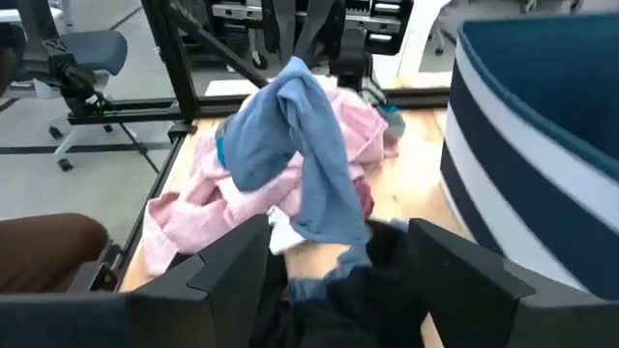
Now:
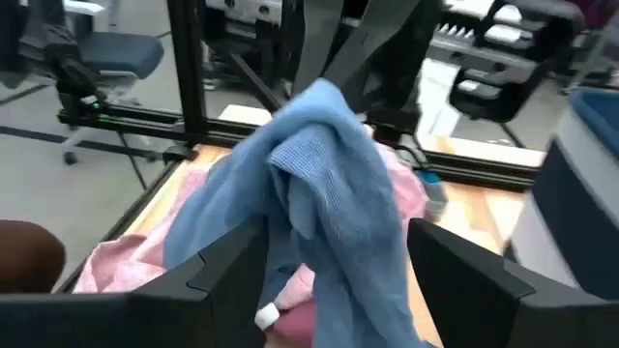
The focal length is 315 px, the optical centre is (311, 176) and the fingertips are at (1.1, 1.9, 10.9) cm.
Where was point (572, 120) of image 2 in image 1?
[459, 47]
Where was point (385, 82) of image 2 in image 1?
[326, 45]
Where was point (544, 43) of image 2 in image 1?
[403, 9]
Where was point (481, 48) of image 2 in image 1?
[374, 16]
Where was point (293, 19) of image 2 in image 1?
[270, 19]
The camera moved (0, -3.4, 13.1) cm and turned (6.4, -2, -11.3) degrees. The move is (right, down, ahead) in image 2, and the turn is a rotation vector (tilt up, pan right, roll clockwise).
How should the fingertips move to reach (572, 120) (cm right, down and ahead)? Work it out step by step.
In image 1: (459, 47)
Lens distortion: small
Corrected for the turn = (459, 47) rotated by (-6.4, 2, 11.3) degrees = (486, 116)
Parallax in x = 486 - 572 = -86 px
Pixels from centre = 486 - 311 = 175 px
Depth = (focal length * move right - pixels from centre * move ahead) / parallax = (315 * 0 - 175 * 13.1) / (-86) = (0 - 2292.5) / (-86) = -2292.5 / (-86) = 26.7 cm
Right of the camera ~ 22.4 cm
Down from the camera ~ -4.8 cm
From the fingertips = (right, down, depth) - fingertips = (22.4, -4.8, 26.7) - (1.1, 1.9, 10.9) = (21.3, -6.7, 15.8) cm
Is that point where the fingertips would close? no
